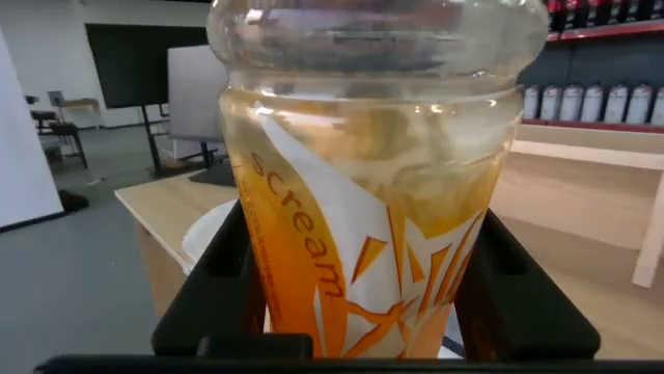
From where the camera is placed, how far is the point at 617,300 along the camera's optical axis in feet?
1.372

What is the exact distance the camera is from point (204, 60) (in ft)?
3.337

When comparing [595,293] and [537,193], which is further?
[537,193]

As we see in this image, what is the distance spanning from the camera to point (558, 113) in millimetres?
1789

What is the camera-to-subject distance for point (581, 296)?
0.432 metres

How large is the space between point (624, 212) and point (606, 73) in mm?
1810

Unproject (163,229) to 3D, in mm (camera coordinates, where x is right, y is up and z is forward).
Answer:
(-359, -89, 719)

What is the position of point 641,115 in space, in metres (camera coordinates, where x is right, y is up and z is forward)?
(1.513, 0.351, 1.639)

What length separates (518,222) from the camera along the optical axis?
24.79 inches

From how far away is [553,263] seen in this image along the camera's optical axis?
1.656ft

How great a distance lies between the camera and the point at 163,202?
881mm

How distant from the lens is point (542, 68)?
2.034m

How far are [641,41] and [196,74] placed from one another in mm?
2115

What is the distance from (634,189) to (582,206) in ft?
0.241

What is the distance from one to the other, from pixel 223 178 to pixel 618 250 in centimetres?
92.7

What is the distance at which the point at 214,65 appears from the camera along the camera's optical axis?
0.990m

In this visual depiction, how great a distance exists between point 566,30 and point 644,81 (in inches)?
19.65

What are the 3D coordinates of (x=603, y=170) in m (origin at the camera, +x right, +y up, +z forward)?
(0.421, 0.026, 0.520)

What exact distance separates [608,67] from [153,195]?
228.8 cm
